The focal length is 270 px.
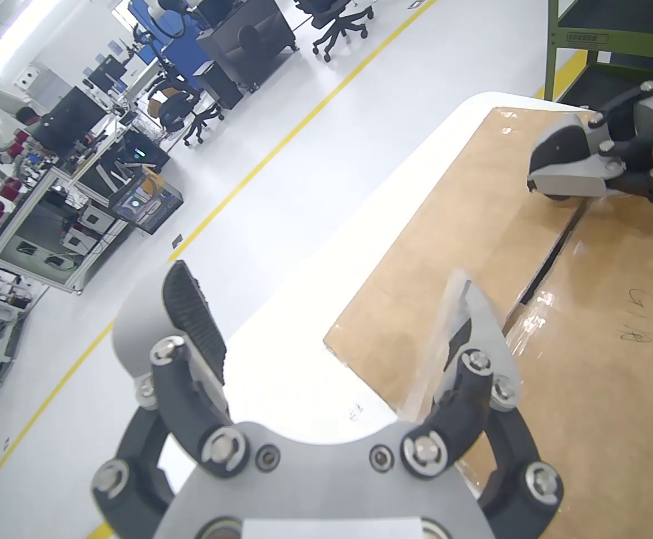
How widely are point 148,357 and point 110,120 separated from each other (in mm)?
4220

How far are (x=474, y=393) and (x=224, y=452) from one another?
66mm

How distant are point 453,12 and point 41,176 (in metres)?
3.77

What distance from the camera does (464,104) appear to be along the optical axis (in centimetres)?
51.5

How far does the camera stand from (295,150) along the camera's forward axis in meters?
2.02

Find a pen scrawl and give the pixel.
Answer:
[635, 320]

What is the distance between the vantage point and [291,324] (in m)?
0.49

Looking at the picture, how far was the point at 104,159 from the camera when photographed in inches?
96.04

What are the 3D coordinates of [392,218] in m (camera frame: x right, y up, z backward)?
(0.121, 0.093, -0.484)

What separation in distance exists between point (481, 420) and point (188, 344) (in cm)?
8.7

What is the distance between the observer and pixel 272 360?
1.560 feet

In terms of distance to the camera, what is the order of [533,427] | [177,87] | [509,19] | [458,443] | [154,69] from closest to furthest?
[458,443] → [533,427] → [509,19] → [177,87] → [154,69]

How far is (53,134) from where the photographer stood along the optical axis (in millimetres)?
2231

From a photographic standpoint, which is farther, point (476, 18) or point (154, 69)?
point (154, 69)

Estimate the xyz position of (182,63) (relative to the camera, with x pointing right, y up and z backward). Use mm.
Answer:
(-1738, 2486, -3080)

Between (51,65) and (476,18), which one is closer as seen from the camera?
(476,18)

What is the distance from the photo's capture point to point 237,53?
2719 millimetres

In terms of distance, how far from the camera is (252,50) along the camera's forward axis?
108.39 inches
